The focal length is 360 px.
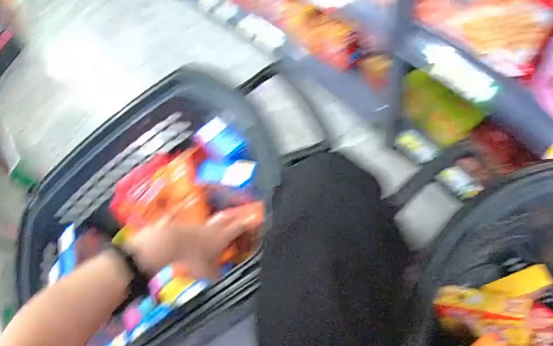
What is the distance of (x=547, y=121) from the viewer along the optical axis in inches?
15.37

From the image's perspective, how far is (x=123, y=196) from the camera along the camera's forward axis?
0.62 metres

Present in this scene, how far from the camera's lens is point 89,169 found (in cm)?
58.6

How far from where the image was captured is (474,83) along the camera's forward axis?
0.47 meters

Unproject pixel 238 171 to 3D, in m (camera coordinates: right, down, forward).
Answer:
(-0.055, -0.004, 0.528)

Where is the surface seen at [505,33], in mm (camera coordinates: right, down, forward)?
(289, -216, 408)

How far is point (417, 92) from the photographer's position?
0.67 meters

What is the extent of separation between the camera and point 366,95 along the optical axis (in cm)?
87.1

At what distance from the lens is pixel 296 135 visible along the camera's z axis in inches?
18.42

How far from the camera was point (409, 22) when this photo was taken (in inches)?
21.09

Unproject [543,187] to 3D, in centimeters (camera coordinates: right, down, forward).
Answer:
(31.7, 0.2, 35.5)

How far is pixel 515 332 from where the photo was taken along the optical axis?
0.43m
